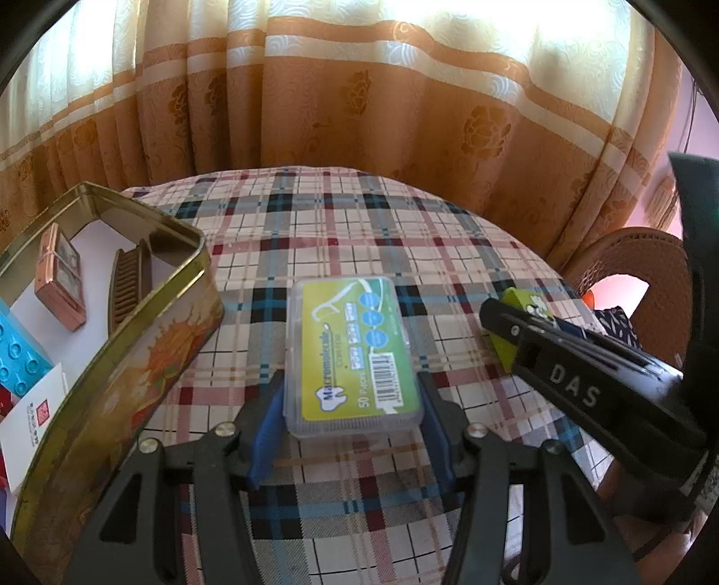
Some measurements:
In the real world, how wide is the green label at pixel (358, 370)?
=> Approximately 4.2 cm
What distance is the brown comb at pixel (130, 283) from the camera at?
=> Approximately 11.7 cm
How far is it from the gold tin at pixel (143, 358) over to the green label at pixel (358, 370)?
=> Approximately 9.0 cm
